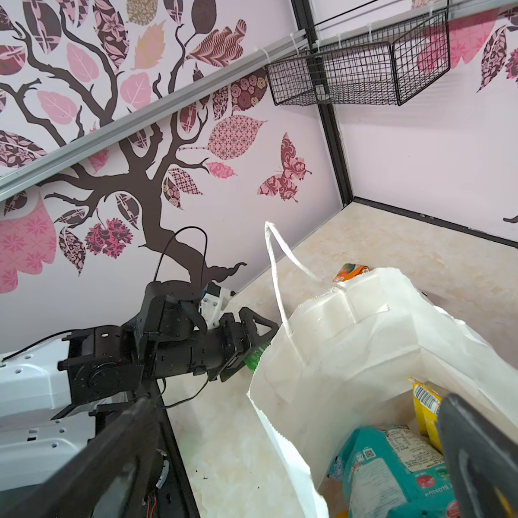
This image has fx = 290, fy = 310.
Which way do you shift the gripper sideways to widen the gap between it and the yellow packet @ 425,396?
Left
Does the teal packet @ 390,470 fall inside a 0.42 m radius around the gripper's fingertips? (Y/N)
Y
